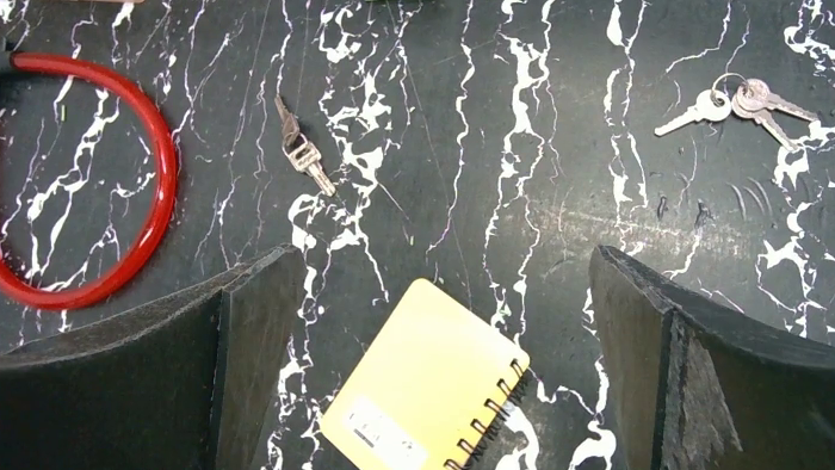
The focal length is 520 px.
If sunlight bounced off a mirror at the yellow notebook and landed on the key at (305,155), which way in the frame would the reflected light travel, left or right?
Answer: Left
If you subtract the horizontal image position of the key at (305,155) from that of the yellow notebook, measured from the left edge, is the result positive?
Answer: Yes
